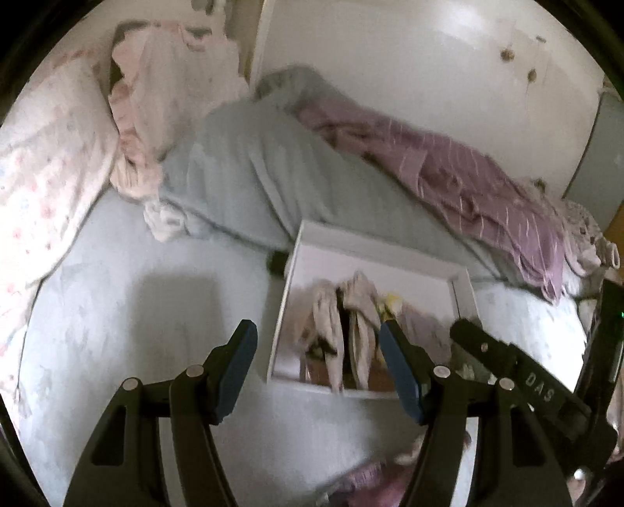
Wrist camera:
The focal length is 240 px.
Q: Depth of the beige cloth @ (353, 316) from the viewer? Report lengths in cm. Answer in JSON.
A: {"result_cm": 19}
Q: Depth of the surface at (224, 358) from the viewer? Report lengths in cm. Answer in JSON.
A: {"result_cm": 8}
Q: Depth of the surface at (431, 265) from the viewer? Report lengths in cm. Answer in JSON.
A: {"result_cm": 33}
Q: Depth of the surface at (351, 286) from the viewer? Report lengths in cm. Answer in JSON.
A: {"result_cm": 20}
